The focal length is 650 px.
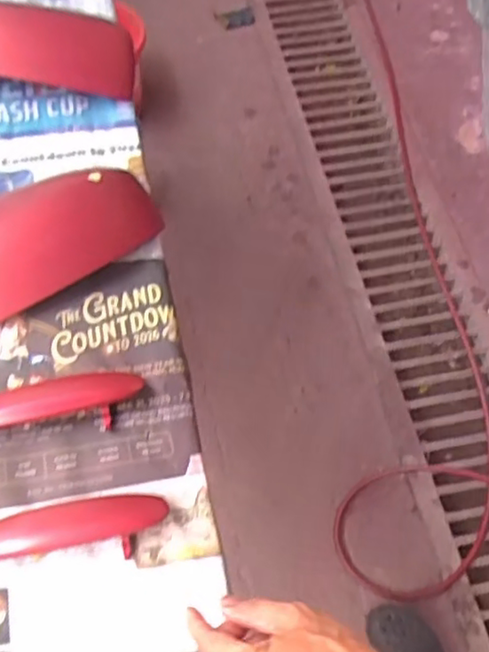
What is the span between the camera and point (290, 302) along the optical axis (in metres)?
1.541

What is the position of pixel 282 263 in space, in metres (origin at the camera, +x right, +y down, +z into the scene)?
(0.093, -0.152, 1.633)

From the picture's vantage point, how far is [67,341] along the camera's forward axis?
0.637 m

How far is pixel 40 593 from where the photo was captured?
0.516m

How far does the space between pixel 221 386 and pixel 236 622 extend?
962mm

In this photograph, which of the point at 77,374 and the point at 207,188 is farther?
the point at 207,188

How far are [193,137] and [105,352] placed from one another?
1.255 m

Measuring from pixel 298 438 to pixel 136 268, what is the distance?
2.615 ft

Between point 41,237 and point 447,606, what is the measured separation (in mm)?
1014

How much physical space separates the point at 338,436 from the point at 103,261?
2.774ft

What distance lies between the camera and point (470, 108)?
194.0cm

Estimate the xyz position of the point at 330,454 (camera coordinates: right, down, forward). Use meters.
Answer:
(0.182, 0.273, 1.363)

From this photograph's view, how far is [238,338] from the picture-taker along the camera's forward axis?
1483mm

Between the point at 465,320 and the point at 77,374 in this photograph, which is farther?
the point at 465,320

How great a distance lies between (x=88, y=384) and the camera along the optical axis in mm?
591

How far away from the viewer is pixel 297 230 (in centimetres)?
169.4

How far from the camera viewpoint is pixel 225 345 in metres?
1.467

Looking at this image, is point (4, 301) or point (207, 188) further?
point (207, 188)

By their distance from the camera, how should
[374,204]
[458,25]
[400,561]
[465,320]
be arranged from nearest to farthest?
[400,561], [465,320], [374,204], [458,25]

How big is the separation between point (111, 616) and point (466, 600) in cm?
93.4

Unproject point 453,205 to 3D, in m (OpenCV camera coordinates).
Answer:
(0.559, -0.319, 1.806)

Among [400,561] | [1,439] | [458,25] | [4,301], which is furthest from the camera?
[458,25]

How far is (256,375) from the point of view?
4.743ft
